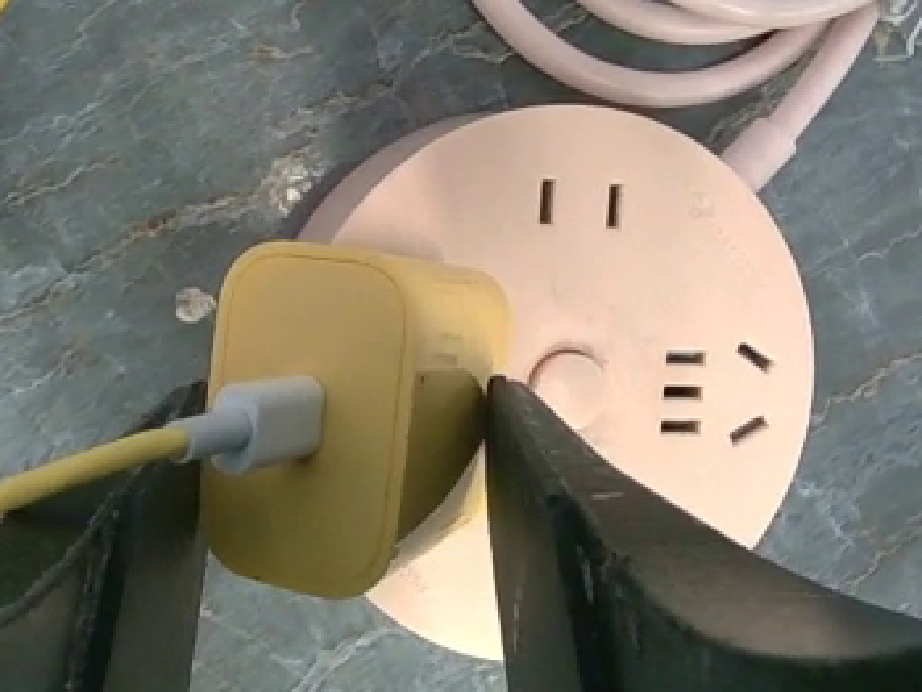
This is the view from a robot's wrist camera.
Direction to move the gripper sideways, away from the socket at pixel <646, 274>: left.
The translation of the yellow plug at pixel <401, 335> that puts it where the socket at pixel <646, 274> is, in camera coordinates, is 4.7 cm to the right, 0.7 cm up and 7.7 cm forward.
